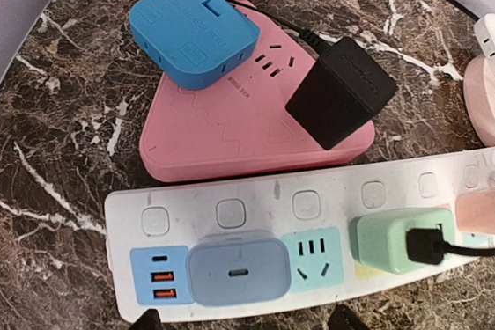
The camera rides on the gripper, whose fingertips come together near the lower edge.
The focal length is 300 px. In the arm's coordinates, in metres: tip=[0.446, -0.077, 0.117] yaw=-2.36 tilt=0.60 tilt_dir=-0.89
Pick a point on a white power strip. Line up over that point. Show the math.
White power strip: at (173, 219)
Spot straight below the gripper: (243, 304)
Offset right in the picture ≈ -0.034 m
Offset up in the picture ≈ 0.035 m
Picture right, in the arm's axes = (cos(yaw), sin(yaw)) = (cos(-2.36), sin(-2.36)) = (-0.710, -0.704)
Picture up, in the arm's axes = (-sin(yaw), cos(yaw)) = (0.704, -0.710)
Move = offset right · picture right + offset up · picture up = -0.034 · (-0.710, -0.704) + 0.035 · (0.704, -0.710) = (0.049, -0.001) m
Goal = tip + move = (0.446, -0.077) + (0.049, -0.001) = (0.495, -0.078) m
Length of the move = √(0.049² + (-0.001)²) = 0.049 m
Lined up already (within 0.02 m)? 0.049 ≥ 0.02, so no
